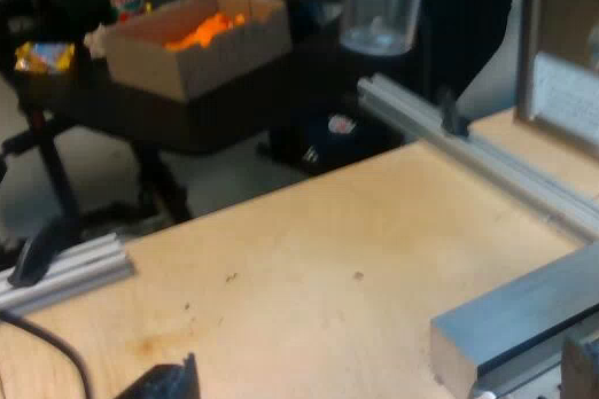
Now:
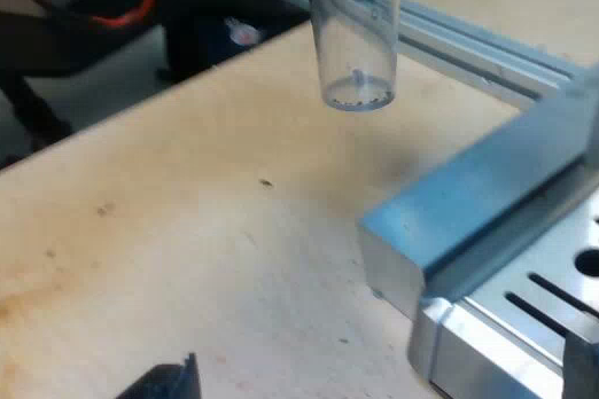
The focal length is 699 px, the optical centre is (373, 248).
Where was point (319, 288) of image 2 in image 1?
[392, 368]
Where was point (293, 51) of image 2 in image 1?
[390, 167]
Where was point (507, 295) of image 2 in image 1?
[540, 398]
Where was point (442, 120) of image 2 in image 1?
[508, 246]
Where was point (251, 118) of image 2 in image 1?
[353, 220]
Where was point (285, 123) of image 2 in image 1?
[379, 228]
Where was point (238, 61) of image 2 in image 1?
[346, 170]
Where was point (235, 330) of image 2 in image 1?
[323, 391]
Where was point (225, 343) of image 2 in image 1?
out of view
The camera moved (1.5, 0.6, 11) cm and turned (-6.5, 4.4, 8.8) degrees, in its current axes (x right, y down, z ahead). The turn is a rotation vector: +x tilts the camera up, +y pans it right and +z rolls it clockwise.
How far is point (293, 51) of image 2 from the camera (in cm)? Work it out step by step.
Same point in image 1: (390, 167)
Lens distortion: small
Without the rotation = (390, 167) rotated by (6.5, -4.4, -8.8) degrees = (317, 88)
Shift in y = 88 − 51 = 37 px
Pixels from centre = 88 − 248 = -160 px
Depth = (focal length × move down − pixels from centre × move ahead) / shift = (699 × 0.6 − (-160) × 11) / 37 = (419.4 − (-1760)) / 37 = 2179.4 / 37 = 58.9 cm
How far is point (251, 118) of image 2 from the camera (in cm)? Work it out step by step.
Same point in image 1: (353, 220)
Lens distortion: small
Without the rotation = (353, 220) rotated by (6.5, -4.4, -8.8) degrees = (288, 147)
Shift in x = 288 − 251 = 37 px
Pixels from centre = 288 − 373 = -85 px
Depth = (focal length × move right − pixels from centre × move ahead) / shift = (699 × 1.5 − (-85) × 11) / 37 = (1048.5 − (-935)) / 37 = 1983.5 / 37 = 53.6 cm
